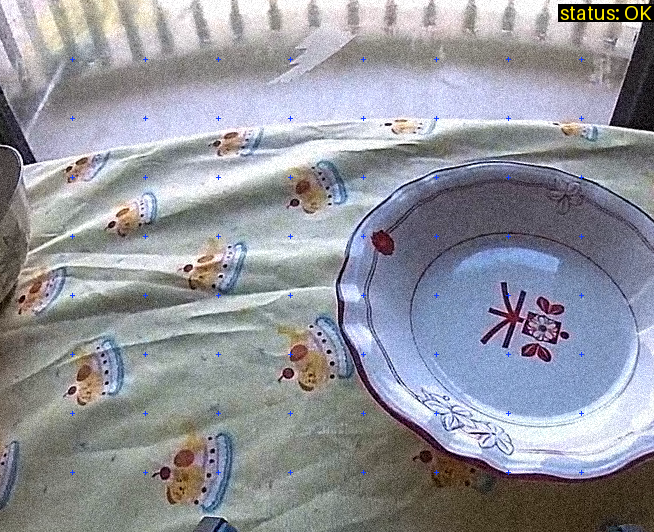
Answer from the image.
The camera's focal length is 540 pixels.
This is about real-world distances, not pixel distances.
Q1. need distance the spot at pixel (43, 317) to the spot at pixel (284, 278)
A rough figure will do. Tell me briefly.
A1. Roughly 15 cm in a straight line.

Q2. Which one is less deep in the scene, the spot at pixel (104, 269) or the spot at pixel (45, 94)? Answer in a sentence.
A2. The spot at pixel (104, 269) sits closer.

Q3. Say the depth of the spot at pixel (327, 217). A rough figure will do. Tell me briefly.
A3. Looks like 31 cm.

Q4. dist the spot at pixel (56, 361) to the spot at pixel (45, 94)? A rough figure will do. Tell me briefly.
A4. About 214 cm.

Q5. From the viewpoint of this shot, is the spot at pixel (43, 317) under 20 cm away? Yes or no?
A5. no

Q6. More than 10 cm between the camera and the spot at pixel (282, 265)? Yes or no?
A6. yes

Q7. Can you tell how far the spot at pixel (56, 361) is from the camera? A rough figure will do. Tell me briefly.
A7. Around 27 cm.

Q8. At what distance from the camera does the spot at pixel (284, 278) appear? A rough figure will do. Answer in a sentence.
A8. It's about 29 cm away.

